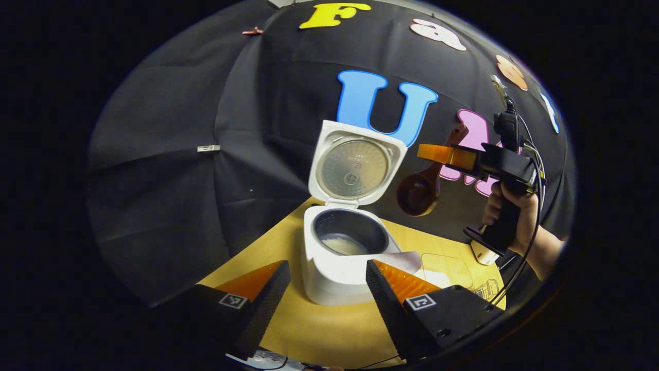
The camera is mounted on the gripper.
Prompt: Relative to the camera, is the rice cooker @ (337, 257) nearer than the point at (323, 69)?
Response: yes

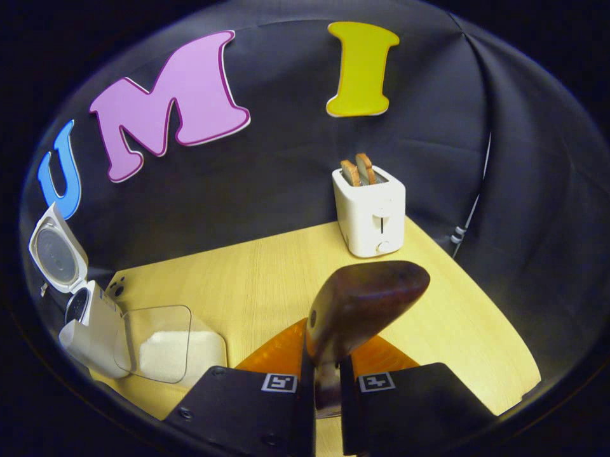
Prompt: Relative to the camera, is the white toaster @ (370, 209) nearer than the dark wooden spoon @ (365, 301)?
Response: no

